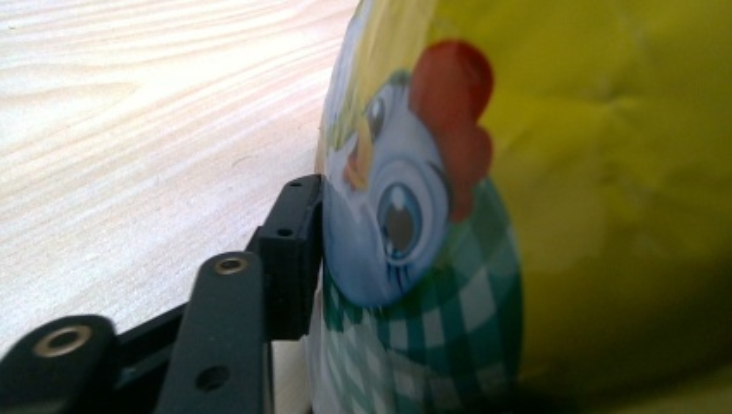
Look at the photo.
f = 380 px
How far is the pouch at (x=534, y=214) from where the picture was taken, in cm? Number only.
4.6

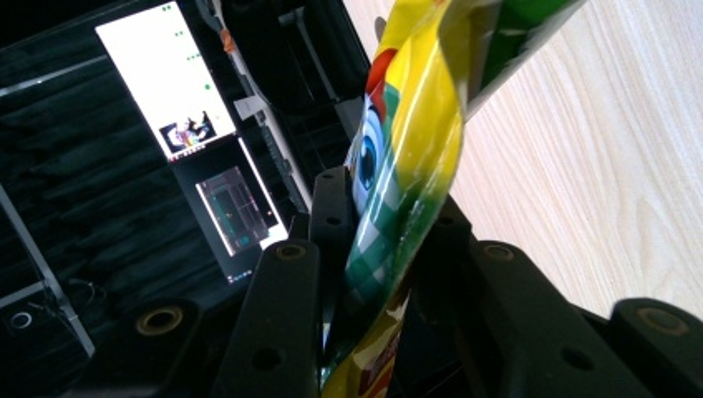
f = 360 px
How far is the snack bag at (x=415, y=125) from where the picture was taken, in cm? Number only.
6.2

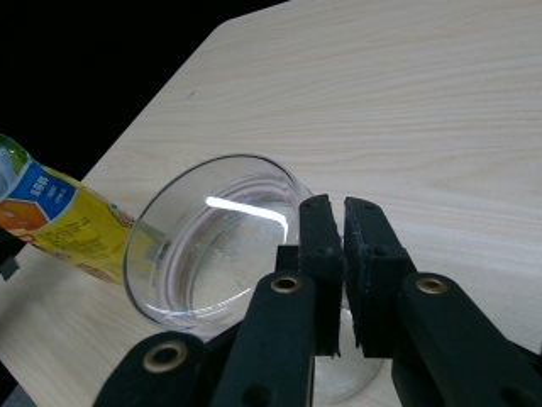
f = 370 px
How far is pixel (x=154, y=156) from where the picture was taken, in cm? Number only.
47.8

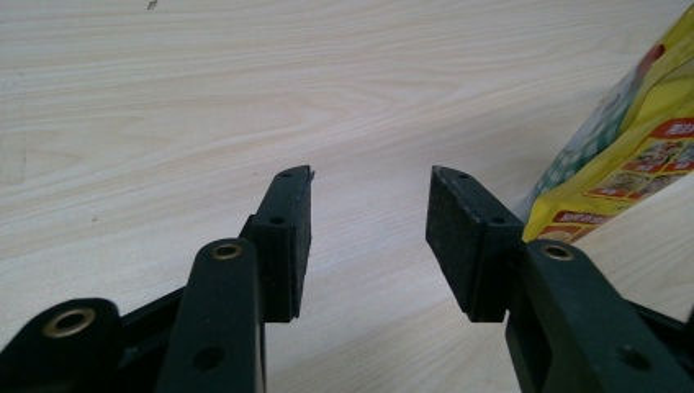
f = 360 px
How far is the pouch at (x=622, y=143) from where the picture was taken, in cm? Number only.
10.3

